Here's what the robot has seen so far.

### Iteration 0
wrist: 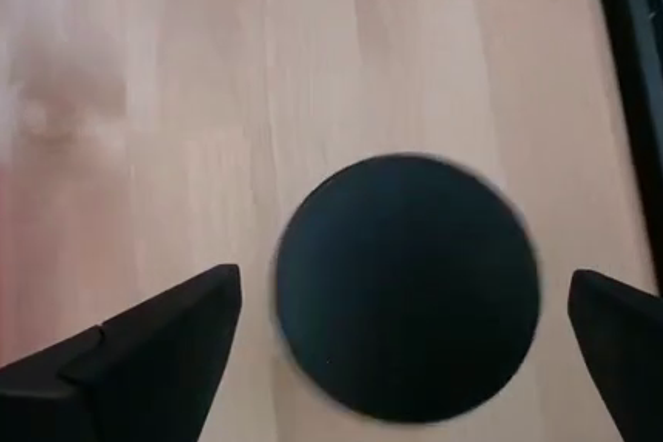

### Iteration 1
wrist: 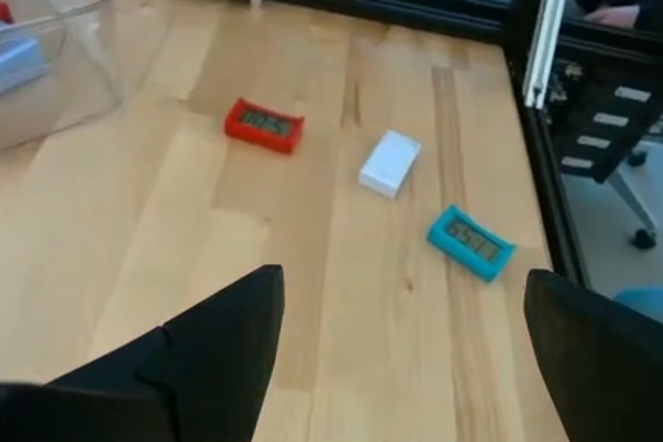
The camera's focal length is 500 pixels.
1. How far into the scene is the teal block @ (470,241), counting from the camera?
Around 16 in.
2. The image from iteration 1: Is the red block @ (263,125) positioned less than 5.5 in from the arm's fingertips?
No.
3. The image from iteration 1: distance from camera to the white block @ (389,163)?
Estimated at 17 in.
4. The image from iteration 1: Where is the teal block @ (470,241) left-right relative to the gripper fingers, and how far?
For the teal block @ (470,241): 3 in right.
